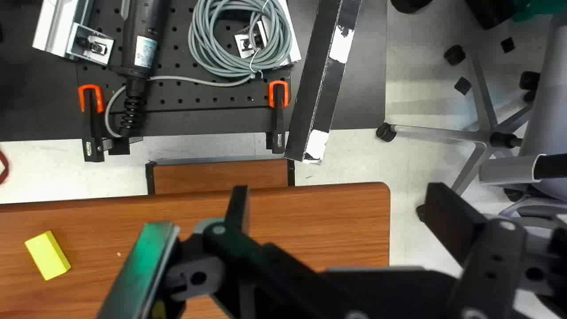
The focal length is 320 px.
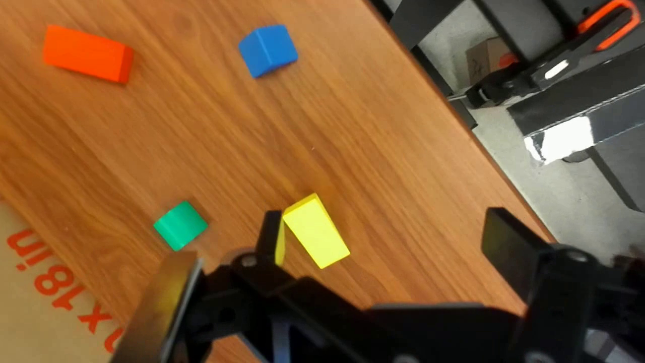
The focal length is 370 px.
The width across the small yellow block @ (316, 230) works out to 3.3 cm.
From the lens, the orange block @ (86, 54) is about 28.1 cm away.
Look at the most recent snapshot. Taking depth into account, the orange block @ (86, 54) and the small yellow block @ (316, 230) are 22.2 cm apart.
